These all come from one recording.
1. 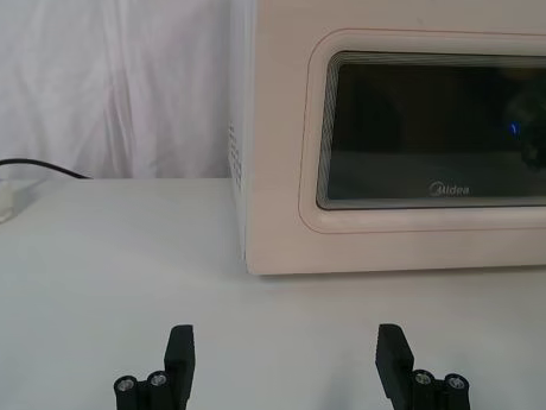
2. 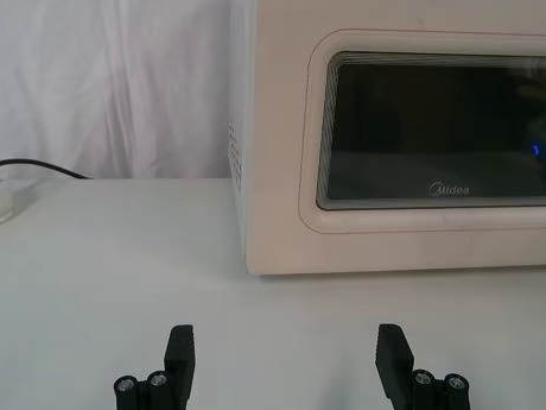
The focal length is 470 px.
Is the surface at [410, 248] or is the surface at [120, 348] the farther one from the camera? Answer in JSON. {"result": "surface at [410, 248]"}
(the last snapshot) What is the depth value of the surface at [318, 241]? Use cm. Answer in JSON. {"result_cm": 38.8}
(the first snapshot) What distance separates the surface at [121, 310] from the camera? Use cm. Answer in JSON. {"result_cm": 36.6}
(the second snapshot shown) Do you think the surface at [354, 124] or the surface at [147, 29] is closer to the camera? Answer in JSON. {"result": "surface at [354, 124]"}
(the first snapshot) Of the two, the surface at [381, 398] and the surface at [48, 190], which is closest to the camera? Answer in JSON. {"result": "surface at [381, 398]"}
